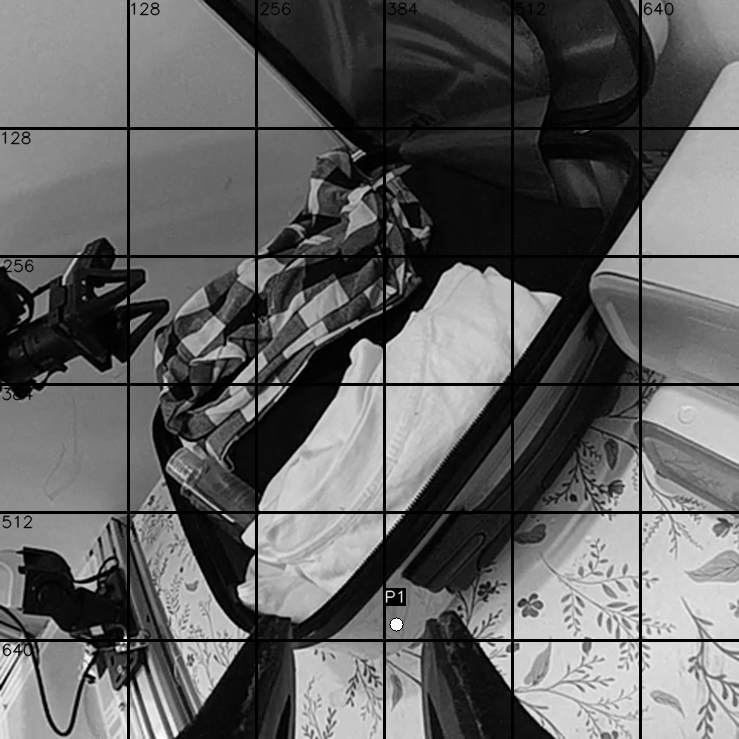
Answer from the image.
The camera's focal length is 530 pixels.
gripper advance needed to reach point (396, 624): 13 centimeters
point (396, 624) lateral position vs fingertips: right by 3 centimeters
